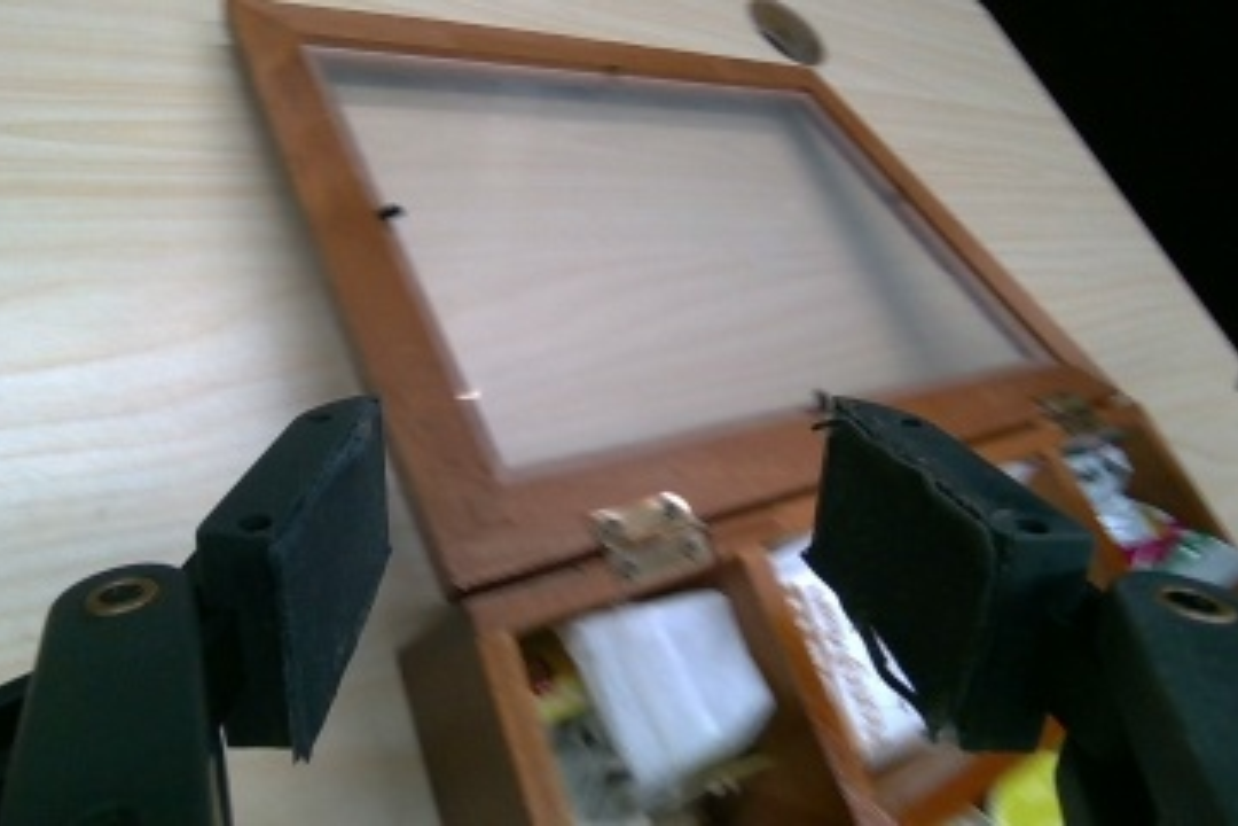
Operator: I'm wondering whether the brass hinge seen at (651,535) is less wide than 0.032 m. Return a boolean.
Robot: true
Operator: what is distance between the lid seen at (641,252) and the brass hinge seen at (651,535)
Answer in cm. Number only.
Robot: 13.9
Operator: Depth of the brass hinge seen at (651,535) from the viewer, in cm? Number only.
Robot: 15.2
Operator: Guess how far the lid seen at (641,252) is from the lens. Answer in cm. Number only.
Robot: 26.5
